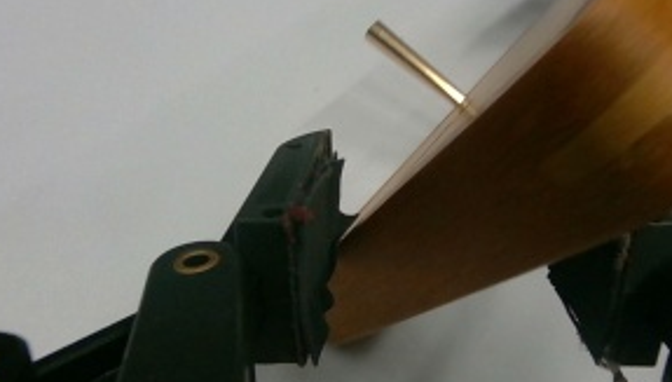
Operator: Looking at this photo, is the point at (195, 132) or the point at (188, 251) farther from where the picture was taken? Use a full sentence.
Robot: Of the two, the point at (195, 132) and the point at (188, 251), the farther is the point at (195, 132).
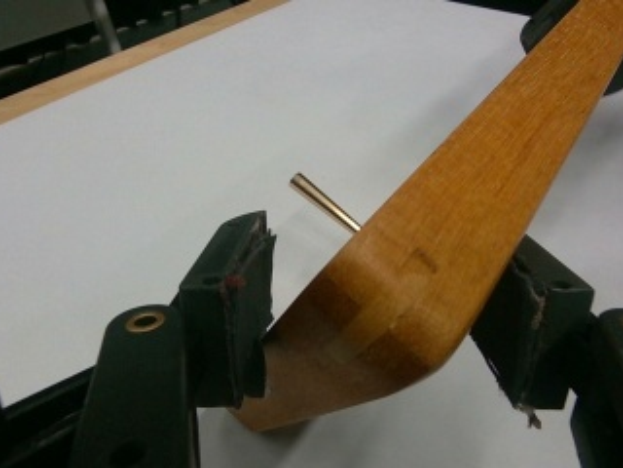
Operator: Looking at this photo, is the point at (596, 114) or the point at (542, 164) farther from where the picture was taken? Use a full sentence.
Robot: Of the two, the point at (596, 114) and the point at (542, 164), the farther is the point at (596, 114).
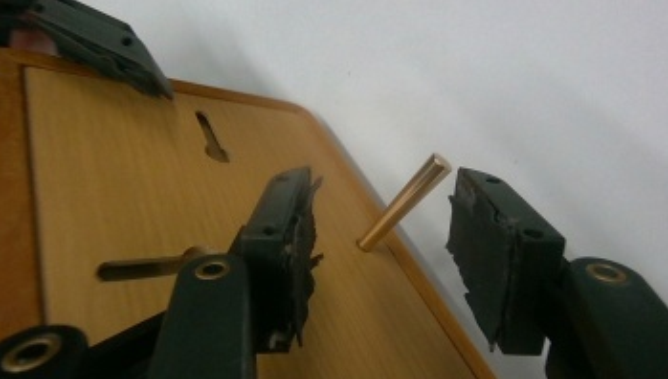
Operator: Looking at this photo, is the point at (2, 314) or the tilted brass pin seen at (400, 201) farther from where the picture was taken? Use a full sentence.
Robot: Of the two, the point at (2, 314) and the tilted brass pin seen at (400, 201), the farther is the tilted brass pin seen at (400, 201).
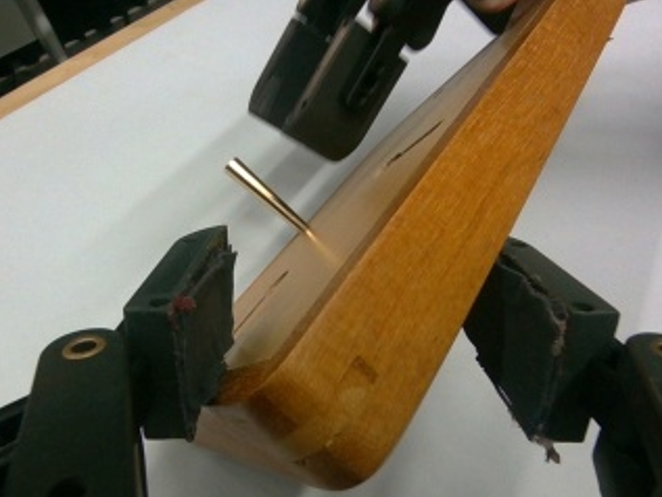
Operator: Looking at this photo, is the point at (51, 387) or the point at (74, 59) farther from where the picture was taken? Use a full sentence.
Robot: Of the two, the point at (51, 387) and the point at (74, 59), the farther is the point at (74, 59).
